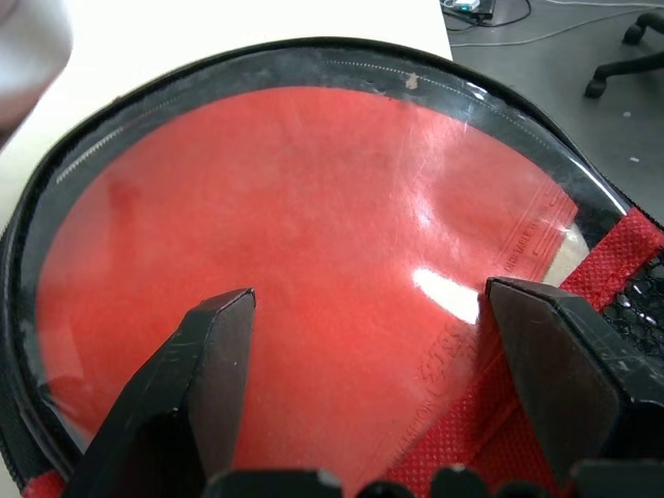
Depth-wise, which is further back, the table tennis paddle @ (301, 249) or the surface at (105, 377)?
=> the table tennis paddle @ (301, 249)
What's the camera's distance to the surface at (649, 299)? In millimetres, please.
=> 107 millimetres
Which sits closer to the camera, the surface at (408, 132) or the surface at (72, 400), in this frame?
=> the surface at (72, 400)
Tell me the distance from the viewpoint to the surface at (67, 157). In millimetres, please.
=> 131 millimetres
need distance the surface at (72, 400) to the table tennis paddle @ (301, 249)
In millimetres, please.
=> 67 millimetres
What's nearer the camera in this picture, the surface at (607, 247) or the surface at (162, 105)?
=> the surface at (607, 247)
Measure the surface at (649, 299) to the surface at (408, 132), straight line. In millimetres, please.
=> 87 millimetres
